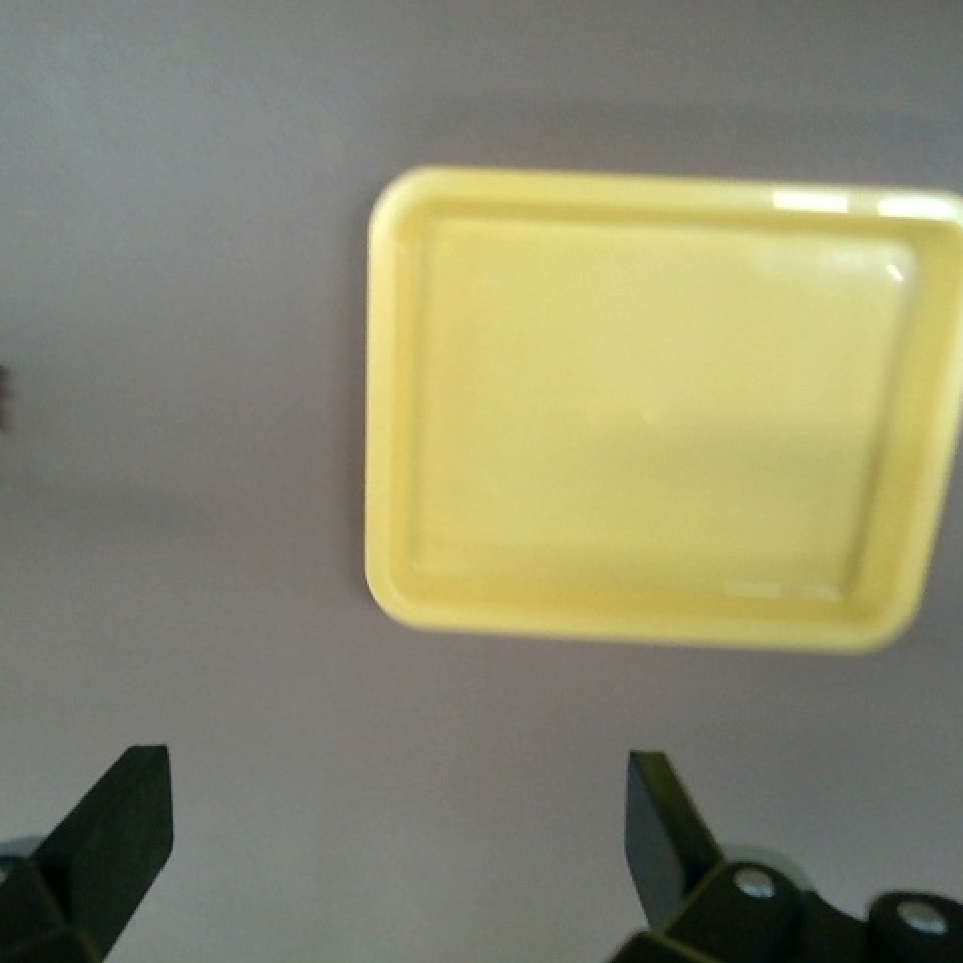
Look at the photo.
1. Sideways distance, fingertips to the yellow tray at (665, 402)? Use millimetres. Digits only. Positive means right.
137
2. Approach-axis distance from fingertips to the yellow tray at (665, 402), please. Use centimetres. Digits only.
31.0
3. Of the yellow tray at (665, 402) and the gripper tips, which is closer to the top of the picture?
the yellow tray at (665, 402)
